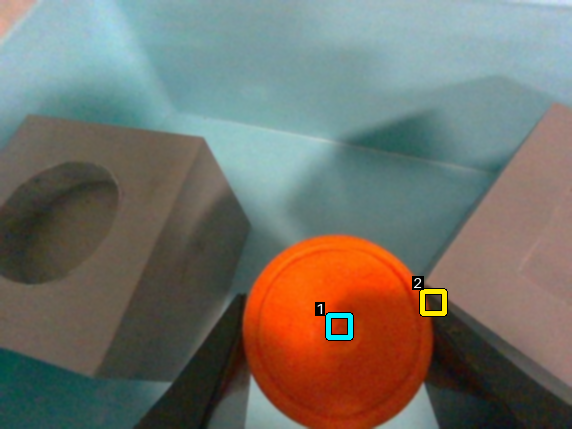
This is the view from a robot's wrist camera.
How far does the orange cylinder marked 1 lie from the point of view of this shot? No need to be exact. Approx. 9 cm
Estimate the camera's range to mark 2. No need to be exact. Approx. 9 cm
